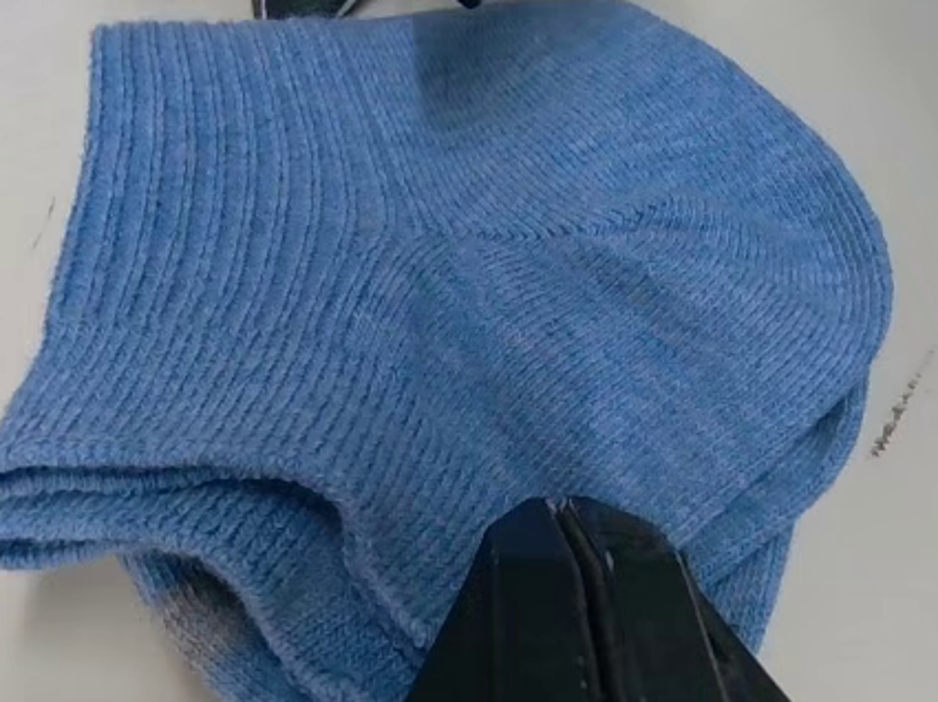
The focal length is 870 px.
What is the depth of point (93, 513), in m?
0.086
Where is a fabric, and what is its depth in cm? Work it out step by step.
Position in the image: (442, 336)
Endpoints: (55, 273), (827, 489)
Apparent size = √((827 − 55)² + (489 − 273)²) = 802 px
Physical size ≈ 9.3 cm
Depth = focal length × physical size ÷ apparent size = 870 × 9.3 ÷ 802 = 10.1 cm
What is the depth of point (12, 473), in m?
0.087
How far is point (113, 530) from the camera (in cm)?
8.5
